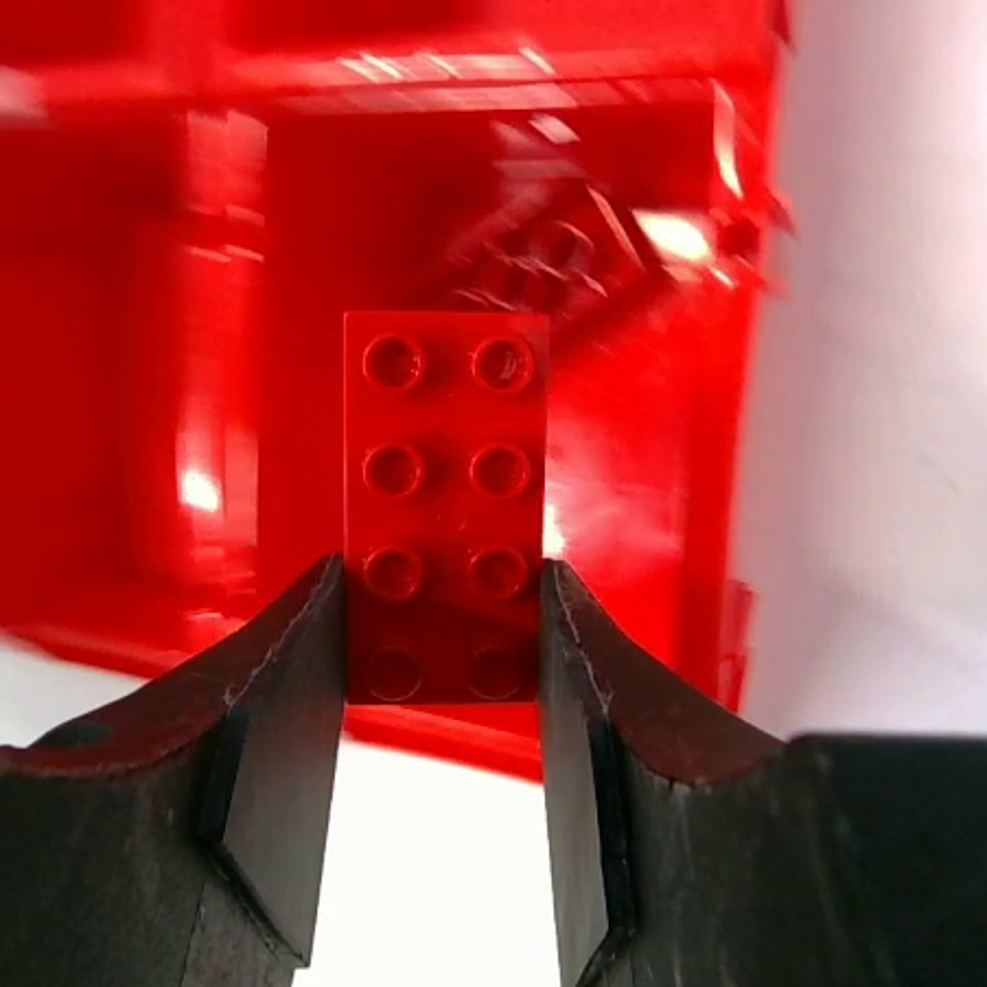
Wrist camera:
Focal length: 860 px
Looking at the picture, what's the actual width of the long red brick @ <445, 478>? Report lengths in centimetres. Approx. 3.1 centimetres.
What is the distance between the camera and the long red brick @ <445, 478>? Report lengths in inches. Approx. 5.3 inches.
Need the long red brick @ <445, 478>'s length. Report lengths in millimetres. Approx. 62 millimetres.
